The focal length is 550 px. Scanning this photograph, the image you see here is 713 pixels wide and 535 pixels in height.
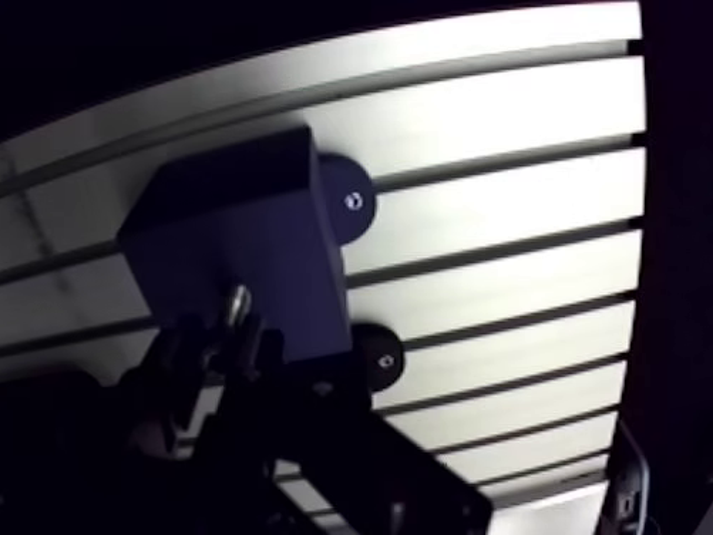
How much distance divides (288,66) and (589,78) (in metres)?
0.15

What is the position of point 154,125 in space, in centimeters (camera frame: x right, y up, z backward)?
(-9.4, 6.7, -23.7)

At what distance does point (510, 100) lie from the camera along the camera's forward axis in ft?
0.80

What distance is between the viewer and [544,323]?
0.31 metres

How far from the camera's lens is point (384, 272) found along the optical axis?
0.29m

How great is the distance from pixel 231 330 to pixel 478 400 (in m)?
0.21

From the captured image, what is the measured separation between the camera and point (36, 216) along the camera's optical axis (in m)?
0.25

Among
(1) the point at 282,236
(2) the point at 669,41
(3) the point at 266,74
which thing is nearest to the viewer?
(1) the point at 282,236

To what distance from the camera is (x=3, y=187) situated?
249 mm

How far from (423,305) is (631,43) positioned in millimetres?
183

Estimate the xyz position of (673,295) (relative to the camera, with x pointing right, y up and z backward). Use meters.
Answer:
(1.008, -0.081, -1.515)

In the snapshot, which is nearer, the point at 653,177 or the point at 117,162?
the point at 117,162

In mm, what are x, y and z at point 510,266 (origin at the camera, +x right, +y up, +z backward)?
(84, 1, -292)

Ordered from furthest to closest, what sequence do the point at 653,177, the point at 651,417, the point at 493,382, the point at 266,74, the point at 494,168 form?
the point at 651,417
the point at 653,177
the point at 493,382
the point at 494,168
the point at 266,74

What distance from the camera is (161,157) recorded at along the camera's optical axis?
246 millimetres

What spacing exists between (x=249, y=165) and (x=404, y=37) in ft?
0.30

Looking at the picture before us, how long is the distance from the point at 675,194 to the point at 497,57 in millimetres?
1387

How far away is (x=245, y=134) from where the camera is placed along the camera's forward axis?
245mm

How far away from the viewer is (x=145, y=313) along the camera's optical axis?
0.29 m

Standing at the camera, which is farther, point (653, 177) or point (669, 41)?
point (653, 177)

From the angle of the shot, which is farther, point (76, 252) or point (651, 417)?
point (651, 417)

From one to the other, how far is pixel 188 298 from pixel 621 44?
23.8cm

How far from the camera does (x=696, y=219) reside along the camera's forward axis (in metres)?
1.39
